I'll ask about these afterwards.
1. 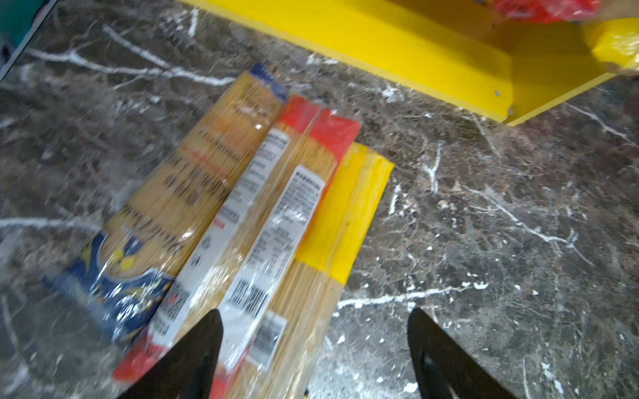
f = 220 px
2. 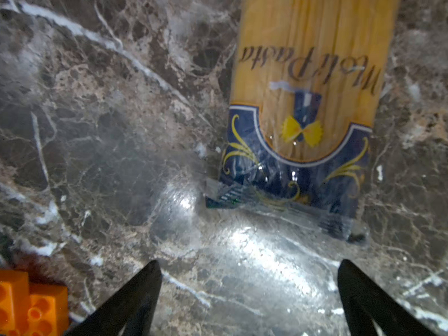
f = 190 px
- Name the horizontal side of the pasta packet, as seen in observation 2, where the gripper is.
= left
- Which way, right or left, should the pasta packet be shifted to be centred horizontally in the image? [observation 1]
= right
